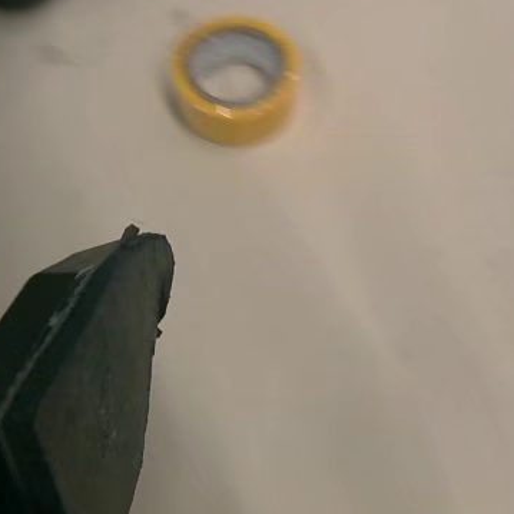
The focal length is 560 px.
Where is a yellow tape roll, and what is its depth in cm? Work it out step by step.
Position in the image: (219, 43)
Edges: (171, 80), (297, 80)
Apparent span = 297 - 171 = 126 px
Real span ~ 4.2 cm
Depth = focal length * real span / apparent span = 560 * 4.2 / 126 = 18.7 cm
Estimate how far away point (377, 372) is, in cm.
15.5
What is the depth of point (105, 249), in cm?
8.1
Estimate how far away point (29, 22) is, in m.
0.209
